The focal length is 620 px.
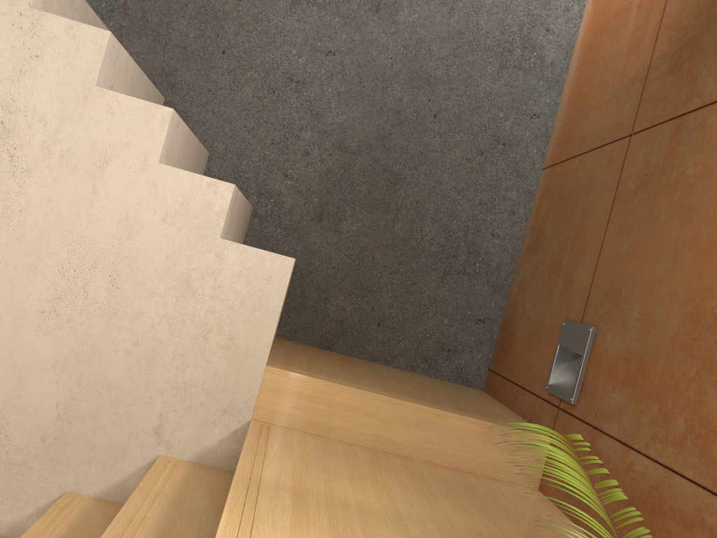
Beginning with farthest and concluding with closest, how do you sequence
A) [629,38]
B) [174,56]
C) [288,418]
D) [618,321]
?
[174,56] > [629,38] > [288,418] > [618,321]

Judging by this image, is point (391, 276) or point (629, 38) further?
point (391, 276)

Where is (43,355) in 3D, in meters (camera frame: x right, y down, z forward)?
(-0.99, 0.27, 1.95)

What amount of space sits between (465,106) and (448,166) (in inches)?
11.5

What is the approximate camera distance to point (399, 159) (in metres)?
2.87

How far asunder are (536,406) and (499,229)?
3.05 ft

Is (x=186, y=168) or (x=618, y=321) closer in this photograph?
(x=618, y=321)

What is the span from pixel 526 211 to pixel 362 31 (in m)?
1.13

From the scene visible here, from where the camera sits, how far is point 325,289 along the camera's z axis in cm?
284

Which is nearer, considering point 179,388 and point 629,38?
point 179,388

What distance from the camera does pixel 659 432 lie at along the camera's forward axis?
1.56 metres

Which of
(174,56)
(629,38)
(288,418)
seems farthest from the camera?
(174,56)

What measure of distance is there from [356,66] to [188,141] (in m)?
0.93

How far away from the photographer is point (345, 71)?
2.84 meters

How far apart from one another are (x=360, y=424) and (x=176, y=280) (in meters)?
0.76

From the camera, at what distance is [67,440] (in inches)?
77.3

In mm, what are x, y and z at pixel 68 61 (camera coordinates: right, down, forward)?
(-914, -651, 1955)

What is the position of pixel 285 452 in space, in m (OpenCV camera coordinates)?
(-0.21, 0.52, 1.77)

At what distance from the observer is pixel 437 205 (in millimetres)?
2884

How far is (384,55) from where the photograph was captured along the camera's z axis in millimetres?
2855

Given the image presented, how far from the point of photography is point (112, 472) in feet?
6.49

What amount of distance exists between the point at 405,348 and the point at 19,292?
63.3 inches

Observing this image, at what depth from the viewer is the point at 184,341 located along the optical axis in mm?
1994
